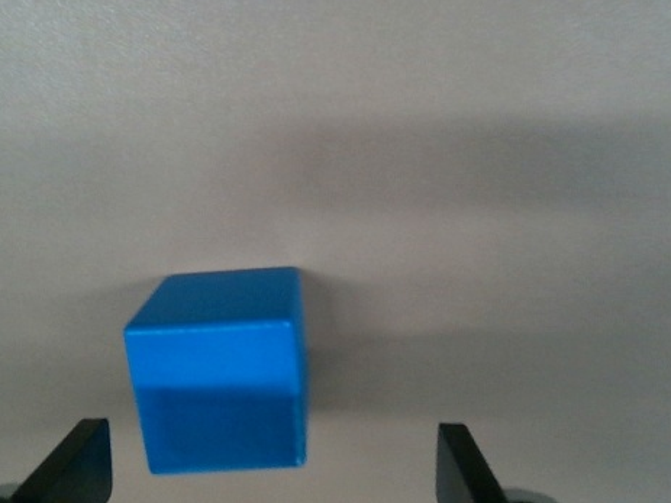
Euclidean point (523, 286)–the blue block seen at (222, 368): 4.5 inches
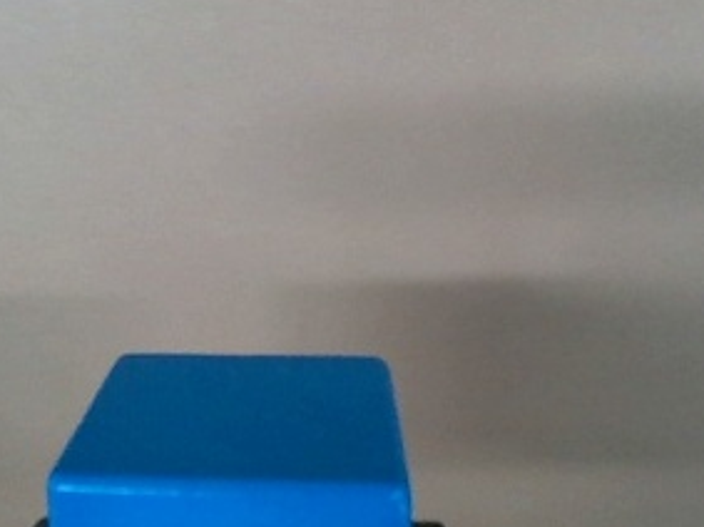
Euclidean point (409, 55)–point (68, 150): 4.2 inches
